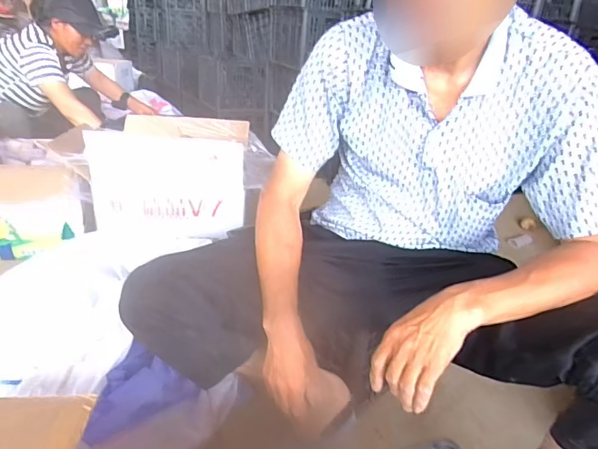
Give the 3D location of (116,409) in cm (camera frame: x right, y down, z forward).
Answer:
(-36.6, 37.1, 90.5)

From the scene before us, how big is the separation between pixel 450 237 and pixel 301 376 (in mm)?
349

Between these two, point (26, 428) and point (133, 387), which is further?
point (133, 387)

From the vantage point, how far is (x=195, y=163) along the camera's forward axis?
1.30 m

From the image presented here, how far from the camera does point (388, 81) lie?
711mm

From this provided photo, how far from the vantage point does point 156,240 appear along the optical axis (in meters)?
1.39

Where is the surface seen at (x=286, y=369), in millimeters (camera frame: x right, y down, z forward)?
(-20, 232, 724)

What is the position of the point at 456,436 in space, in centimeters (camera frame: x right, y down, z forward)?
(36.7, 49.2, 104.9)

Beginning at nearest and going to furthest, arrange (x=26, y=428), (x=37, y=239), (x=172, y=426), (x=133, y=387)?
(x=26, y=428)
(x=172, y=426)
(x=133, y=387)
(x=37, y=239)

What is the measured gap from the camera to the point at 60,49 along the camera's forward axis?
1726mm

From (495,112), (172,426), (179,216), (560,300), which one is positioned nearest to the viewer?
(560,300)

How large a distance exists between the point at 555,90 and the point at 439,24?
0.20 m

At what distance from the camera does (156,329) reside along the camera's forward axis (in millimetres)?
727

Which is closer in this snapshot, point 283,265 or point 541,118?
point 541,118

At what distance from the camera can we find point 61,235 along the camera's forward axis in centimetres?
152.4

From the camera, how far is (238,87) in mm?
2730

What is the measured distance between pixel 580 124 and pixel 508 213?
1.60 meters

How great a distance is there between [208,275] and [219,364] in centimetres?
15.1

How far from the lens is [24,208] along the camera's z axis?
1.47 metres

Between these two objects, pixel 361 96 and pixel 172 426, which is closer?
pixel 361 96

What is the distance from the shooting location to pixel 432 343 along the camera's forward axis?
58.0cm

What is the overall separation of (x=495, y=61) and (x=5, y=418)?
0.81 meters

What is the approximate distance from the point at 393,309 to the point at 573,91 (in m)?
0.43
